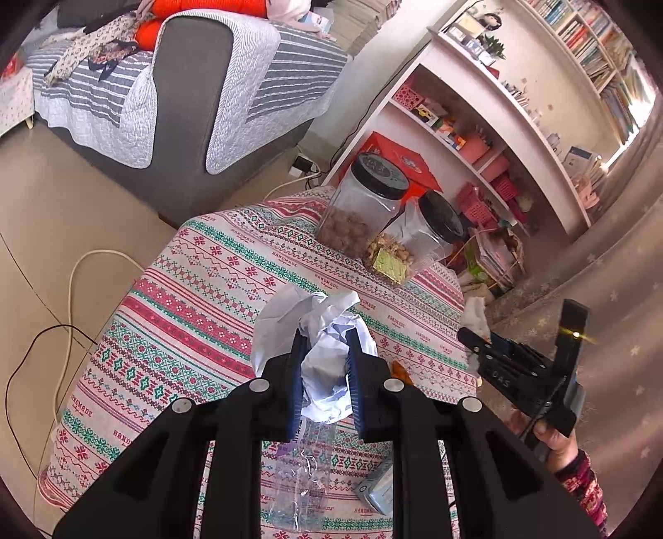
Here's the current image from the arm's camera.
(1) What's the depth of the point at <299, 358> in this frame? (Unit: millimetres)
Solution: 98 mm
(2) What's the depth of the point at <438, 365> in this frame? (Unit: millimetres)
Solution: 422 mm
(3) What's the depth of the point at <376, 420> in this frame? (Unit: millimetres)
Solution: 67 mm
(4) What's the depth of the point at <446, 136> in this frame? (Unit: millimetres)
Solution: 836 mm
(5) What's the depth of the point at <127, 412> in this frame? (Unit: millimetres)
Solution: 166 mm
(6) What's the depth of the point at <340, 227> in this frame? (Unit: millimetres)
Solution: 403 mm
